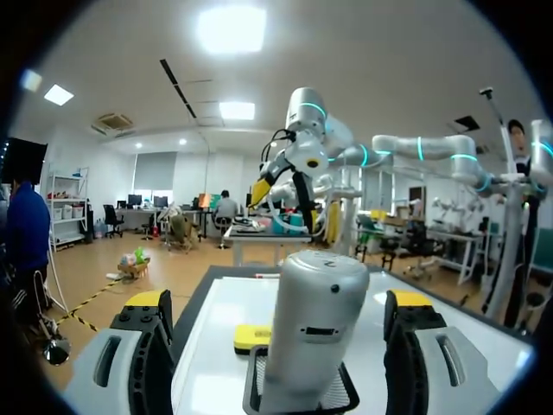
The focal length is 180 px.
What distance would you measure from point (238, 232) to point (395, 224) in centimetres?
367.7

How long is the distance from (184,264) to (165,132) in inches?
115.23

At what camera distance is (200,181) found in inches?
183.67

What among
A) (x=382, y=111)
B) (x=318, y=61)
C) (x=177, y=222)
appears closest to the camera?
(x=318, y=61)

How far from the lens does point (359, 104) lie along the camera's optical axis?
7.527 ft

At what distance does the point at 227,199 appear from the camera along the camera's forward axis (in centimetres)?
384.1

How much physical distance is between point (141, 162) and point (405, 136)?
6.900m

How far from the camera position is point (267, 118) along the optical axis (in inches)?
124.16

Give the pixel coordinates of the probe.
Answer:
(314, 319)

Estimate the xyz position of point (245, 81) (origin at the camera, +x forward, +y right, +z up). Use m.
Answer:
(1.966, -0.472, 1.784)

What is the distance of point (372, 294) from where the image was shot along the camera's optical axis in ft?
1.402

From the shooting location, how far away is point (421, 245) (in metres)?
2.397

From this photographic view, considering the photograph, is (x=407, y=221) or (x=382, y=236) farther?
(x=407, y=221)

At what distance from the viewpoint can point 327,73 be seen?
5.622 ft

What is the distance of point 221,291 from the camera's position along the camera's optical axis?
1.387 ft

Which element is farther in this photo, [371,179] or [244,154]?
[244,154]

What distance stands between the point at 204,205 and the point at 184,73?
137.35 inches

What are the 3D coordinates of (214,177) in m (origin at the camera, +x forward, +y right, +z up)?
(4.753, -1.822, 1.003)
